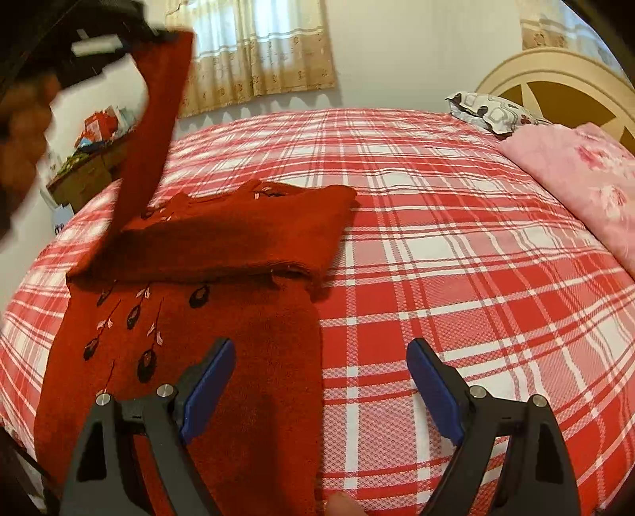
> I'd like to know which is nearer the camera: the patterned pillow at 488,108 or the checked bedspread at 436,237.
the checked bedspread
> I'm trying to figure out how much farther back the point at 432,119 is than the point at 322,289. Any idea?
0.594 meters
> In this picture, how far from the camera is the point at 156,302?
0.195 meters
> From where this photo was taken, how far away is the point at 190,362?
0.151 meters
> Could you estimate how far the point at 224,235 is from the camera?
0.237 meters
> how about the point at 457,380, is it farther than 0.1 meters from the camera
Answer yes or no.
no
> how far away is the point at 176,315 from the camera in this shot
0.183 meters
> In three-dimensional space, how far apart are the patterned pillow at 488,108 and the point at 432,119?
0.258 meters
